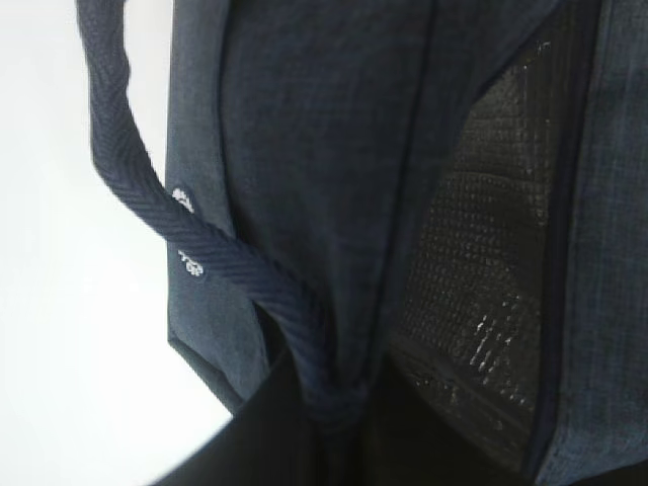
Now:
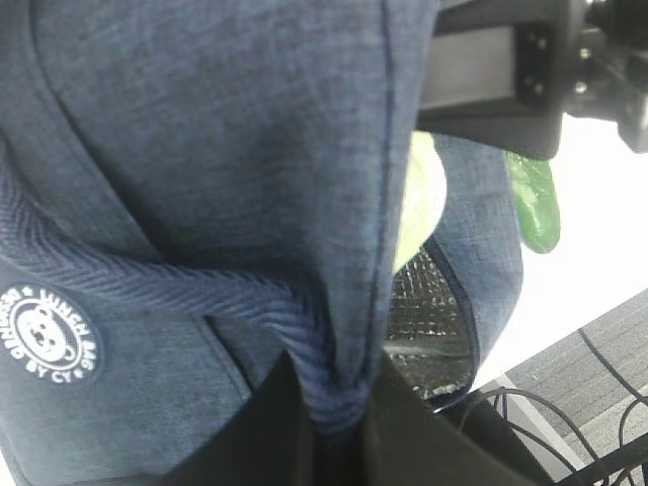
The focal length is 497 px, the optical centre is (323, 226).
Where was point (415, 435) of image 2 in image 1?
on the gripper
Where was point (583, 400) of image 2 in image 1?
out of view
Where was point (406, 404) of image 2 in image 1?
on the gripper
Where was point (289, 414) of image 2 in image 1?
on the gripper
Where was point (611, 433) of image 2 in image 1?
out of view
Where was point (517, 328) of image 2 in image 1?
out of view
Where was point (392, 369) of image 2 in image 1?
on the gripper
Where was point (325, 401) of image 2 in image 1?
on the gripper
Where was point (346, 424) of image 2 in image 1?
on the gripper
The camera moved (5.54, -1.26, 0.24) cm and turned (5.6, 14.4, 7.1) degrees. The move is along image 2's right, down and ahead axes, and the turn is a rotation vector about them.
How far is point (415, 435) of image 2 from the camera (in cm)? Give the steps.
In image 1: it moves with the camera, so can't triangulate
Depth ≈ 7.3 cm
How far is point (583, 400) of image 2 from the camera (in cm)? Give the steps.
In image 1: out of view, so can't triangulate
Depth ≈ 129.4 cm
